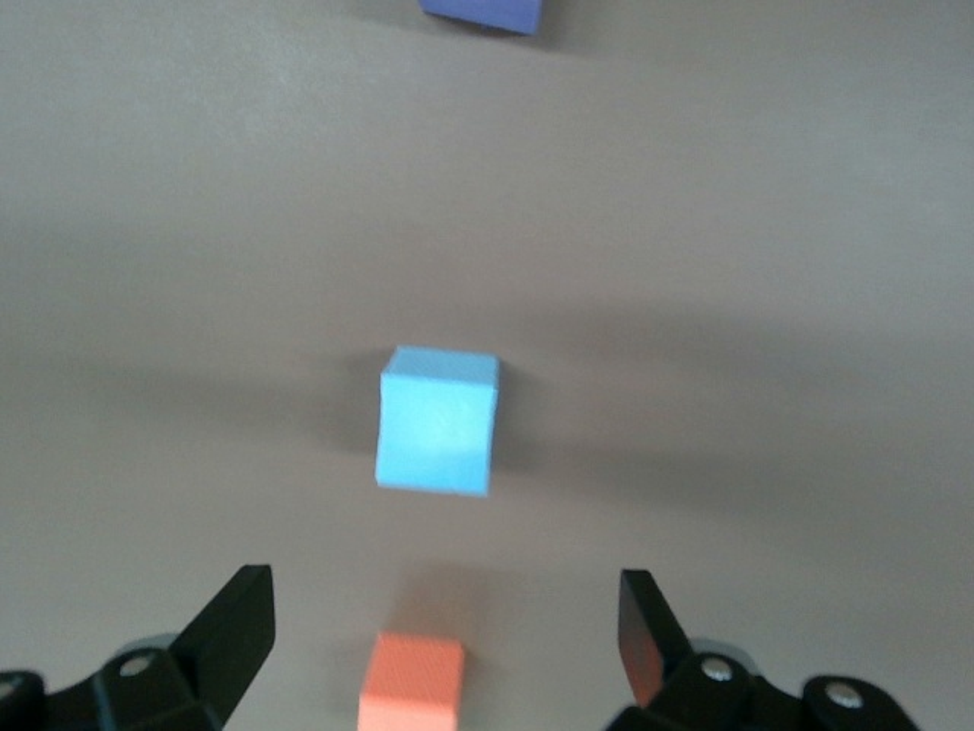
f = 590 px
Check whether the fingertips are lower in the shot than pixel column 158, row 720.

No

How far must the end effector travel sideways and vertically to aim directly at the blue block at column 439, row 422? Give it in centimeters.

Left: 1.5cm; up: 1.5cm

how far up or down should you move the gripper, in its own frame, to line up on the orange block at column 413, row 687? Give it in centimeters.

Down: 17.0cm

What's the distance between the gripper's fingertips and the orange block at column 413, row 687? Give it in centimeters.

Approximately 26.1cm

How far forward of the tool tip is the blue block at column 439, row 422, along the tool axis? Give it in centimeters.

Approximately 14.3cm

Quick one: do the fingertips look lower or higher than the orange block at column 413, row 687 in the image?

Higher

